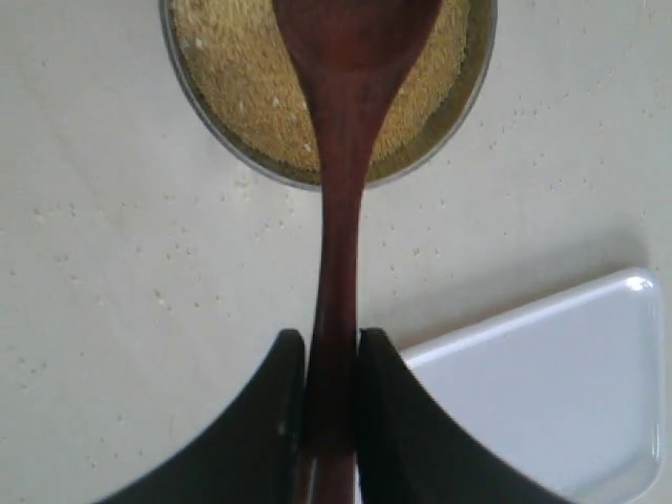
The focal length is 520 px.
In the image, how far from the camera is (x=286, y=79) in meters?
0.227

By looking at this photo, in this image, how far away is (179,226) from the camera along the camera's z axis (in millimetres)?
267

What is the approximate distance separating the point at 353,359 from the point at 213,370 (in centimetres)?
20.8

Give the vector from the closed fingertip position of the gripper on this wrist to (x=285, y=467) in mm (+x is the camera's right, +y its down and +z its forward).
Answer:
(-6, 0, -50)

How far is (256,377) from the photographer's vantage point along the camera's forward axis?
9.4 centimetres

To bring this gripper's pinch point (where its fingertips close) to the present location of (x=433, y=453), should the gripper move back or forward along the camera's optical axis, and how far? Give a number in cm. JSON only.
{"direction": "back", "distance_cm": 4.7}

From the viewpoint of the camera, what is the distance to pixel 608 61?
32.8 cm

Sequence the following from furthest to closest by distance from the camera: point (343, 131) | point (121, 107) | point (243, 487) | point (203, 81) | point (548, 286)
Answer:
point (548, 286) > point (121, 107) > point (203, 81) > point (343, 131) > point (243, 487)

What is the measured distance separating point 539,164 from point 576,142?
0.030 m

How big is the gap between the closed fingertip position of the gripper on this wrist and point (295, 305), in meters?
0.179

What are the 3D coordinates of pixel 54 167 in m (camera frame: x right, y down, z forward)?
(-0.130, -0.029, 0.242)

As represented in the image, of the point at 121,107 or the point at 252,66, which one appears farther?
the point at 121,107

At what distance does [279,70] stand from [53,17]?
101 millimetres

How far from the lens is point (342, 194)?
105mm

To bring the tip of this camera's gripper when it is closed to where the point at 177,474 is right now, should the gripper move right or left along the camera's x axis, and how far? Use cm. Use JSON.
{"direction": "left", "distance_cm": 1.9}

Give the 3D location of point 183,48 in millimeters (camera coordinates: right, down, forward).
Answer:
(-59, -71, 204)

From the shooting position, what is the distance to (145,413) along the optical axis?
284 mm

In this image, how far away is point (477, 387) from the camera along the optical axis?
1.159 feet

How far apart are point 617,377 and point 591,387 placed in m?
0.024

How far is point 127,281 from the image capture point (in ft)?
0.870

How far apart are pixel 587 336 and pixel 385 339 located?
1.032 feet

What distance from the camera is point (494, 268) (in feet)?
1.105

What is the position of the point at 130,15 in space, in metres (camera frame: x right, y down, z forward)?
(-0.092, -0.098, 0.237)

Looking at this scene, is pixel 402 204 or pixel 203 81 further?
pixel 402 204

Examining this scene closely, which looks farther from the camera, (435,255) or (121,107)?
(435,255)

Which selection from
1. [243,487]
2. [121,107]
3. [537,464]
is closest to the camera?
[243,487]

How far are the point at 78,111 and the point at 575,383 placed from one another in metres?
0.366
